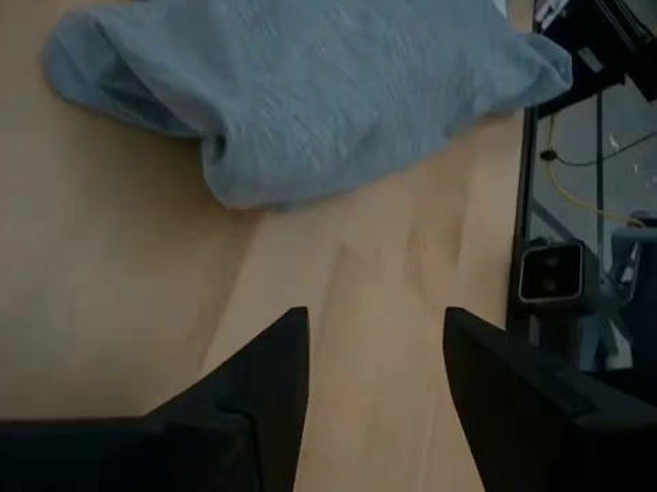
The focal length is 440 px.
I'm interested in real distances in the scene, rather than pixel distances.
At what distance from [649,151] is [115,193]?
345.1 centimetres

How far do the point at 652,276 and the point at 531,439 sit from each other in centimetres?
168.5

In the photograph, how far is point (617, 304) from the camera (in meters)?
1.469

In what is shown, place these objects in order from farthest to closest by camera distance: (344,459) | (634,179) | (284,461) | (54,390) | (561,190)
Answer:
(634,179) → (561,190) → (344,459) → (54,390) → (284,461)

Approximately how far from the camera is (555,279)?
29.3cm

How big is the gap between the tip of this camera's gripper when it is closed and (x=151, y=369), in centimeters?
10.7

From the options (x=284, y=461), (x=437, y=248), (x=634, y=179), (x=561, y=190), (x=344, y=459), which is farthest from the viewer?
(x=634, y=179)

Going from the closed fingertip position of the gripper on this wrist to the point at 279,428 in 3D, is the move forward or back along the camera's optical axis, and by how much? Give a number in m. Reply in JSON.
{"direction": "back", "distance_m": 0.035}

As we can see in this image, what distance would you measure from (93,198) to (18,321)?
0.052 metres

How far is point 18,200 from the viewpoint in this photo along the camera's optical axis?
0.527 ft

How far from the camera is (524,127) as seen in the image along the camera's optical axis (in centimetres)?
38.6

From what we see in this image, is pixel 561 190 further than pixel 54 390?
Yes

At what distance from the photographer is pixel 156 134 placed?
19.5 centimetres

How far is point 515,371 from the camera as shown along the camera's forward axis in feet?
0.230

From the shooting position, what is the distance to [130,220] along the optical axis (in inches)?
7.12

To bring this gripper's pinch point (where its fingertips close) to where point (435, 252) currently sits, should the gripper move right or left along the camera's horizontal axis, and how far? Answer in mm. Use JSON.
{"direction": "right", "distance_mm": 55}

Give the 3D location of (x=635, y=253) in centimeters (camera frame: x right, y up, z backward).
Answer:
(105.7, -2.6, -147.7)

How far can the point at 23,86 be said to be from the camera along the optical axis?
170mm

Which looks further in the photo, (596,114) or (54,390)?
(596,114)

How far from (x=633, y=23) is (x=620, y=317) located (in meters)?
1.227

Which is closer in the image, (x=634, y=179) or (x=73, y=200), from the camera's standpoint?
(x=73, y=200)

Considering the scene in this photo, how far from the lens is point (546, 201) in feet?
6.329

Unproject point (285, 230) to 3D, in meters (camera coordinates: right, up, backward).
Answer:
(-0.021, 0.008, -0.221)

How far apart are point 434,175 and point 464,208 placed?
0.111ft

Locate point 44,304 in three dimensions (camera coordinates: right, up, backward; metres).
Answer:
(-0.100, -0.021, -0.158)

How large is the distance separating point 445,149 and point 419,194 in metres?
0.051

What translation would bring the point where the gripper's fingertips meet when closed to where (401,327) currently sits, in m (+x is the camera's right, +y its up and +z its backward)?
(0.028, -0.026, -0.140)
